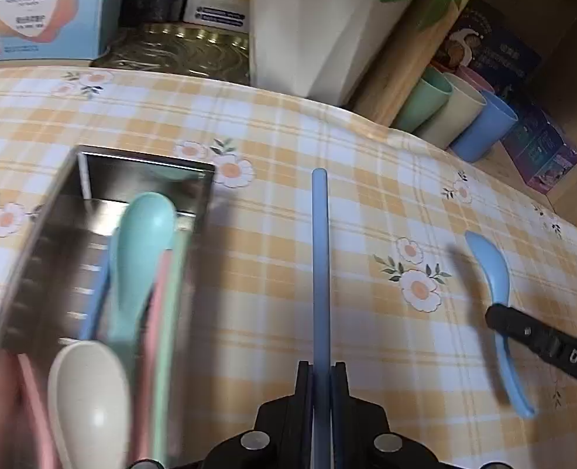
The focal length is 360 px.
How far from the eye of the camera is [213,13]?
0.512 m

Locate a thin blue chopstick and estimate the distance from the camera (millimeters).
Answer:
(321, 253), 151 millimeters

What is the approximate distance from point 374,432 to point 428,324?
19.2cm

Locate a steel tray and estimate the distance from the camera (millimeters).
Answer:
[48,241], 169 millimeters

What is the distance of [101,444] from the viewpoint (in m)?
0.118

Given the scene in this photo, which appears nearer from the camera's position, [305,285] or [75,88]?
[305,285]

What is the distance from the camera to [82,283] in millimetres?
187

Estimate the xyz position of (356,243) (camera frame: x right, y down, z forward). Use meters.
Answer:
(0.052, 0.006, 0.273)

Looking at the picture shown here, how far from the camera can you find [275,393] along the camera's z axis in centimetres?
18.3

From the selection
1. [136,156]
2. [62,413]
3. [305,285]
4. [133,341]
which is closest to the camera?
[62,413]

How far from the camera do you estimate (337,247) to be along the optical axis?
0.264 m

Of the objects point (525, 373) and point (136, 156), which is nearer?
point (136, 156)

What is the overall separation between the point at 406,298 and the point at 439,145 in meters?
0.299

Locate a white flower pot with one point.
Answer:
(317,36)

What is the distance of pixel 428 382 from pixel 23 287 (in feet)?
0.816

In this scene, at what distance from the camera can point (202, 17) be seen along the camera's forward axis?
0.517m

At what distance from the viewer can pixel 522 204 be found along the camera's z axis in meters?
0.436

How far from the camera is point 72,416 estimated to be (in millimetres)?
119

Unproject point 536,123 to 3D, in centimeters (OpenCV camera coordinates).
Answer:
(45.0, -22.4, 53.1)

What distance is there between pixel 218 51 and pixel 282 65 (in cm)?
18.3

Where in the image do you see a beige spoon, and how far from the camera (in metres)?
(89, 405), 0.123 metres

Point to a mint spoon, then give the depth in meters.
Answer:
[141, 253], 0.197 meters
